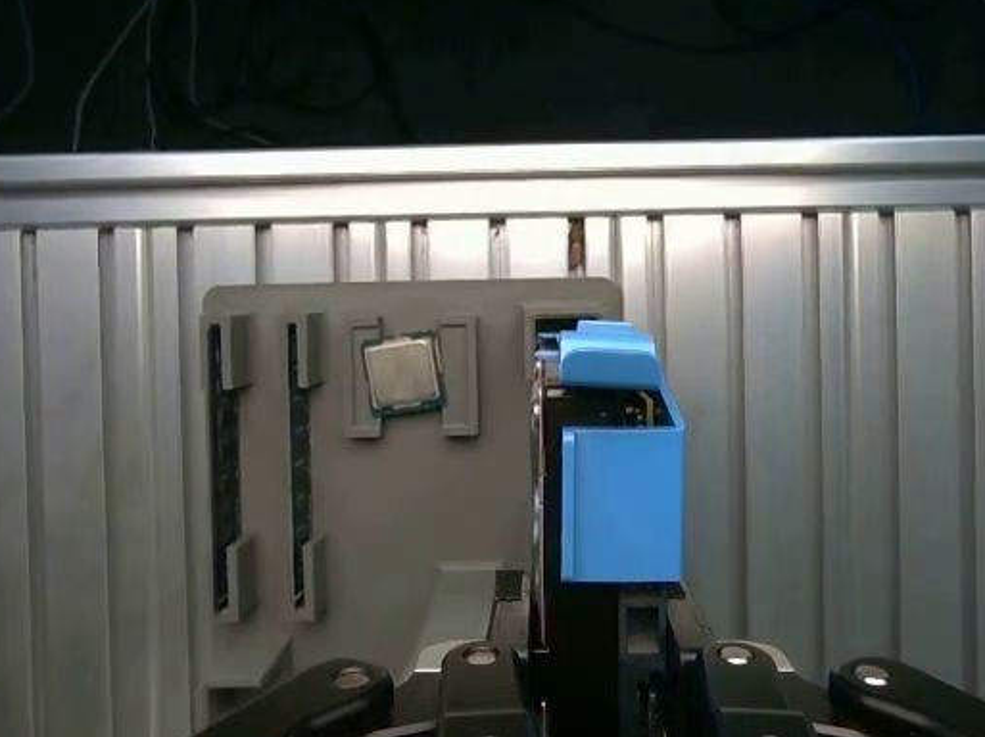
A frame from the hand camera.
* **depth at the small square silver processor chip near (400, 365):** 36 cm
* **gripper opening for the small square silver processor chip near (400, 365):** 4 cm
